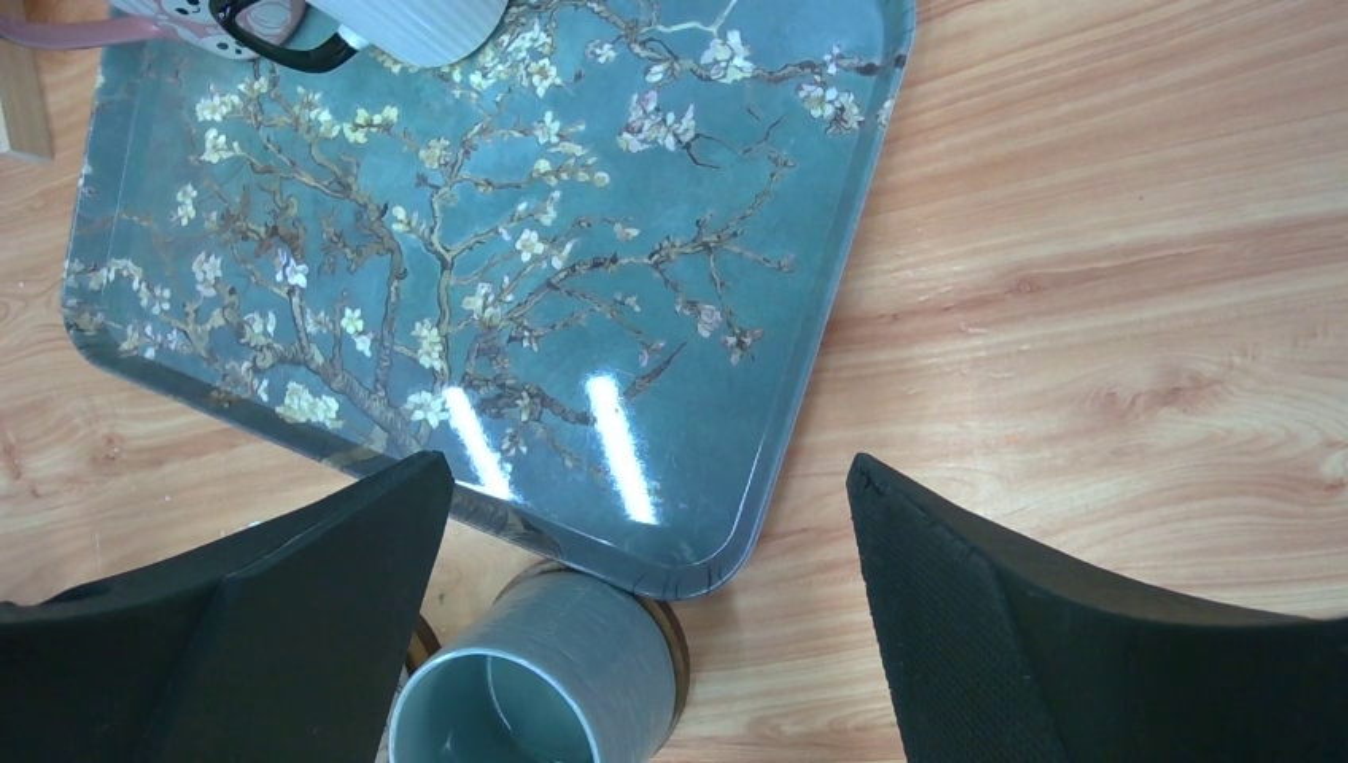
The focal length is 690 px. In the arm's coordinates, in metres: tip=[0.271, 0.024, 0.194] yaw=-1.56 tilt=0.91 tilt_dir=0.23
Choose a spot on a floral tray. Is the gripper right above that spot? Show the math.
Floral tray: pixel (488, 258)
Spot straight below the gripper: (760, 425)
Error right in the picture ~ -0.137 m
Error up in the picture ~ 0.082 m
Picture right, in the arm's axes = (cos(yaw), sin(yaw)) = (cos(-1.56), sin(-1.56)) = (0.011, -1.000)
Picture up, in the arm's axes = (-sin(yaw), cos(yaw)) = (1.000, 0.011)
Move = error right * picture right + error up * picture up = -0.137 * (0.011, -1.000) + 0.082 * (1.000, 0.011) = (0.080, 0.138) m
New position = tip + move = (0.271, 0.024) + (0.080, 0.138) = (0.351, 0.162) m
Length of the move = sqrt(0.080**2 + 0.138**2) = 0.160 m
Lined up (within 0.02 m)? 0.160 >= 0.02, so no
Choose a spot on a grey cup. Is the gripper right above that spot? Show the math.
Grey cup: pixel (587, 695)
Spot straight below the gripper: (760, 425)
Error right in the picture ~ -0.053 m
Error up in the picture ~ -0.097 m
Picture right, in the arm's axes = (cos(yaw), sin(yaw)) = (cos(-1.56), sin(-1.56)) = (0.011, -1.000)
Picture up, in the arm's axes = (-sin(yaw), cos(yaw)) = (1.000, 0.011)
Move = error right * picture right + error up * picture up = -0.053 * (0.011, -1.000) + (-0.097) * (1.000, 0.011) = (-0.098, 0.052) m
New position = tip + move = (0.271, 0.024) + (-0.098, 0.052) = (0.173, 0.076) m
Length of the move = sqrt((-0.098)**2 + 0.052**2) = 0.111 m
Lined up (within 0.02 m)? 0.111 >= 0.02, so no
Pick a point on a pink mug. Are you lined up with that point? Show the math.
Pink mug: pixel (91, 32)
Spot straight below the gripper: (760, 425)
Error right in the picture ~ -0.360 m
Error up in the picture ~ 0.213 m
Picture right, in the arm's axes = (cos(yaw), sin(yaw)) = (cos(-1.56), sin(-1.56)) = (0.011, -1.000)
Picture up, in the arm's axes = (-sin(yaw), cos(yaw)) = (1.000, 0.011)
Move = error right * picture right + error up * picture up = -0.360 * (0.011, -1.000) + 0.213 * (1.000, 0.011) = (0.209, 0.362) m
New position = tip + move = (0.271, 0.024) + (0.209, 0.362) = (0.480, 0.386) m
Length of the move = sqrt(0.209**2 + 0.362**2) = 0.418 m
Lined up (within 0.02 m)? 0.418 >= 0.02, so no
